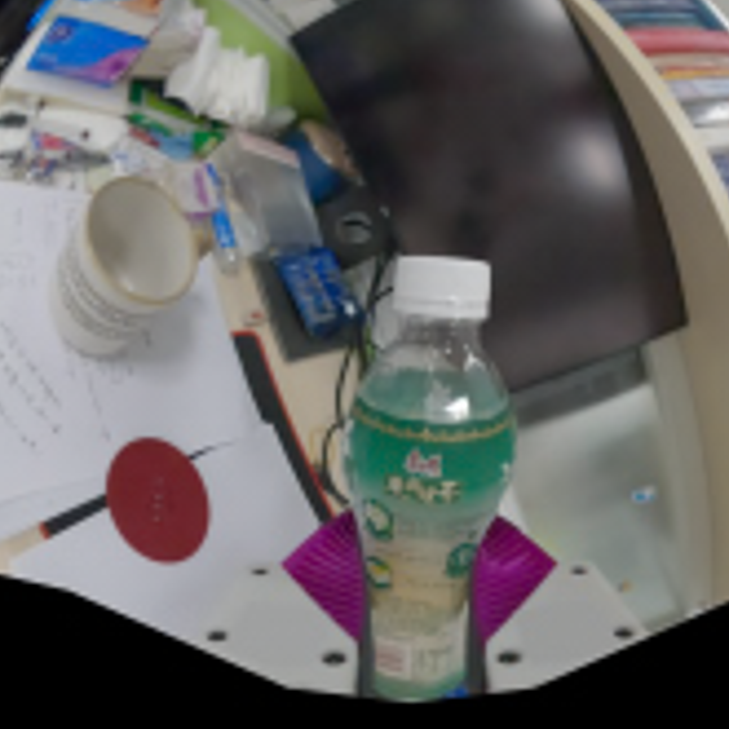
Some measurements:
Point [311, 72] vs point [726, 346]: is the first one nearer the camera?
Answer:
No.
Give an estimate of the distance between point [461, 223] and point [527, 563]. (in millimetres)
Answer:
Approximately 387 mm.
Say how far point [148, 426] is from point [329, 218]. (in millimetres)
Answer:
Approximately 387 mm.
